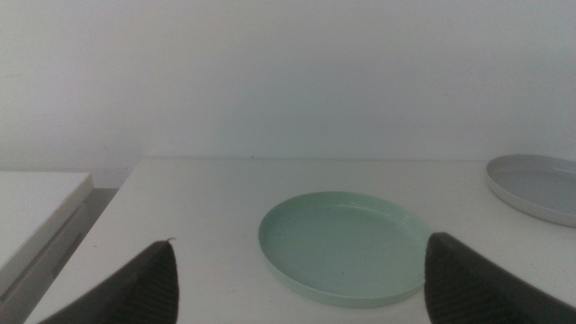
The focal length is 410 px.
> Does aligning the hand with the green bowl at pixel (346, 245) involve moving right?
Yes
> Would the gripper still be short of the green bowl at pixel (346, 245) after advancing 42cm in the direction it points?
No
